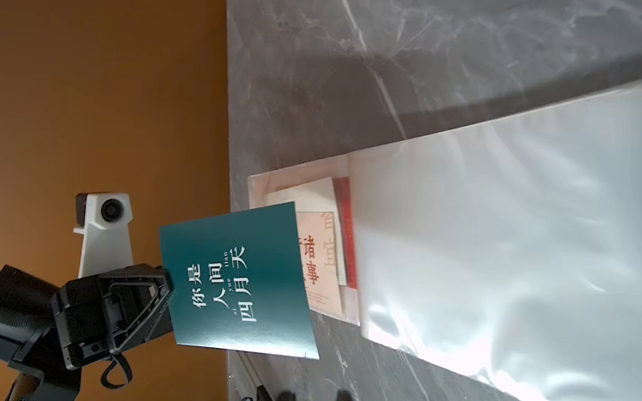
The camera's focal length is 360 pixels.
How far is the point at (230,305) from me, looking through this camera in inches? Just the number.
Answer:
10.2
So how far is the point at (214,267) from the point at (48,223) in inches? Just the number.
Answer:
19.2
Is the point at (184,259) less than 5 inches away from where the picture was taken?
Answer:
no
Which one is farther, camera-wise: the point at (248,257) or the point at (129,78)?
Answer:
point at (129,78)
Range to the point at (48,223) in inches? Just the number.
Answer:
22.9
Who's closer to the camera, the point at (98,3) or the point at (214,267)?
Answer:
point at (214,267)
